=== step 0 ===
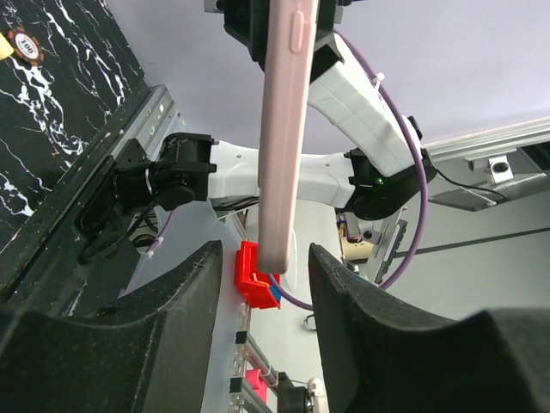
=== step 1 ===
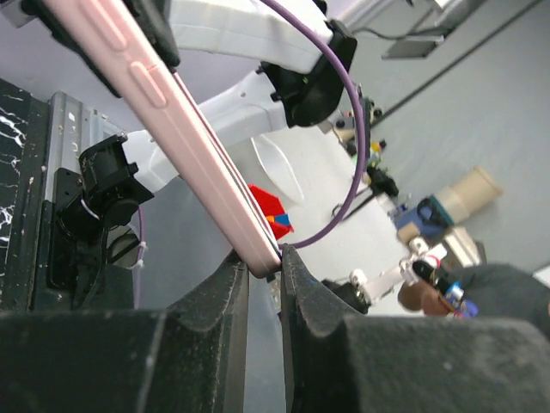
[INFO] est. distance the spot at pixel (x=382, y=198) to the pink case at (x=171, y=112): 94.8 in
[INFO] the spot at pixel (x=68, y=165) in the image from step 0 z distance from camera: 15.7 in
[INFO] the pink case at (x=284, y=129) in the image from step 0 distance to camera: 4.1 in
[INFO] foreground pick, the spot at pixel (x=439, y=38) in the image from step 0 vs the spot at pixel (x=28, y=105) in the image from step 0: the spot at pixel (x=28, y=105) in the image from step 0
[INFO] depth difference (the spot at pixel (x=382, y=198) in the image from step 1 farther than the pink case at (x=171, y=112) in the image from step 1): 89.1 in
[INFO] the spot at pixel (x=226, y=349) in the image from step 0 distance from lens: 28.5 in
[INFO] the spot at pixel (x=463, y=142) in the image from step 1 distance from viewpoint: 93.7 in
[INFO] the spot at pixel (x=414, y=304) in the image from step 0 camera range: 98.8 in
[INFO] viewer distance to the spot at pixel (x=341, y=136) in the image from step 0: 28.6 in
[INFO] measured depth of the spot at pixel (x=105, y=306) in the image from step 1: 17.1 in
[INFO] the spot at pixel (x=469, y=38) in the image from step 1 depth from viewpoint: 101.2 in
